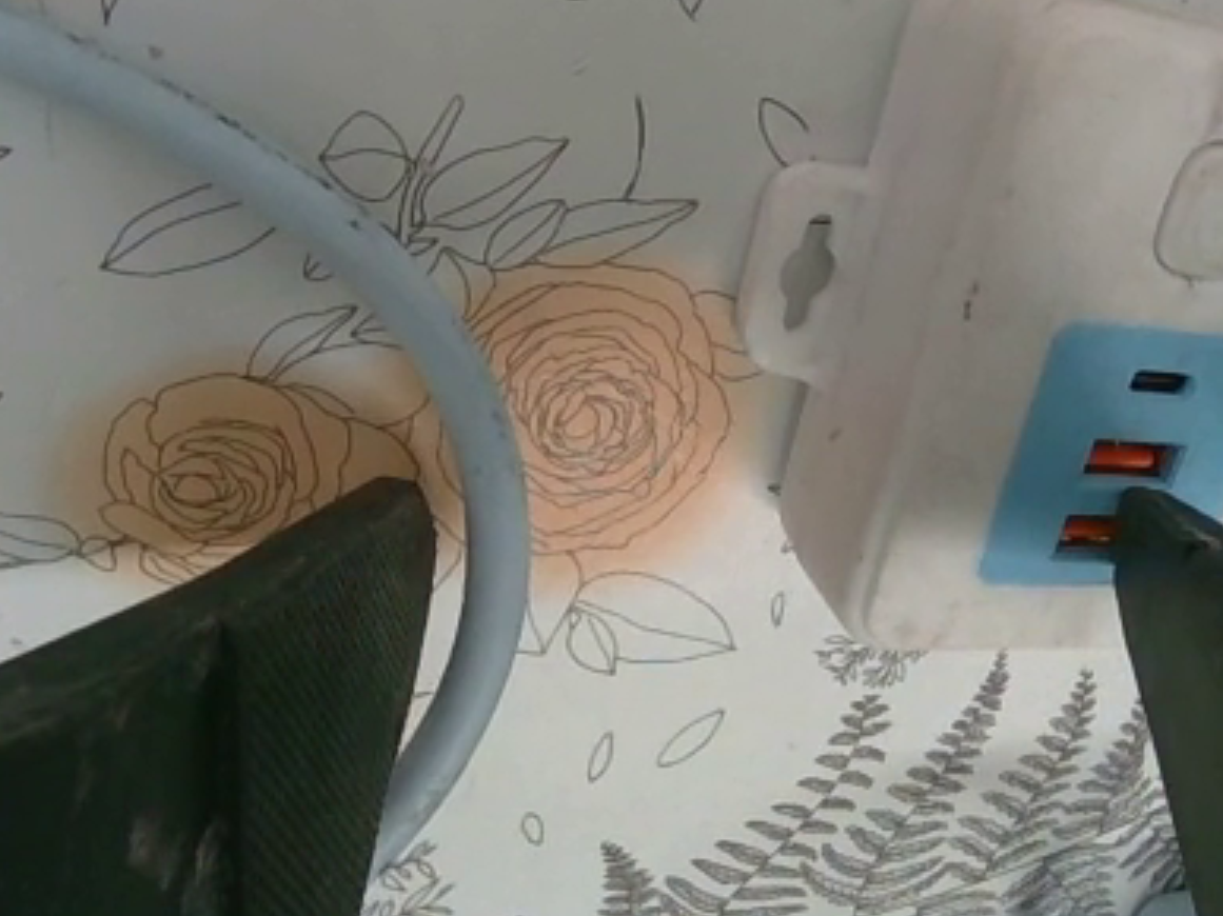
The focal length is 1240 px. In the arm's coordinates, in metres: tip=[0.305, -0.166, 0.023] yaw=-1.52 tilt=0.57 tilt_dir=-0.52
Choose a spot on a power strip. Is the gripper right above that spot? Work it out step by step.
Power strip: pixel (1025, 225)
Going straight down, the gripper lands at: (725, 448)
Error right in the image ≈ 0.024 m
Error up in the image ≈ 0.037 m
Image right, in the arm's axes = (cos(yaw), sin(yaw)) = (cos(-1.52), sin(-1.52)) = (0.051, -0.999)
Image up, in the arm's axes = (-sin(yaw), cos(yaw)) = (0.999, 0.051)
Move = error right · image right + error up · image up = 0.024 · (0.051, -0.999) + 0.037 · (0.999, 0.051) = (0.038, -0.022) m
Target = tip + move = (0.305, -0.166) + (0.038, -0.022) = (0.343, -0.188) m
Distance to move = √(0.038² + (-0.022)²) = 0.044 m
Lined up (within 0.02 m)? 0.044 ≥ 0.02, so no
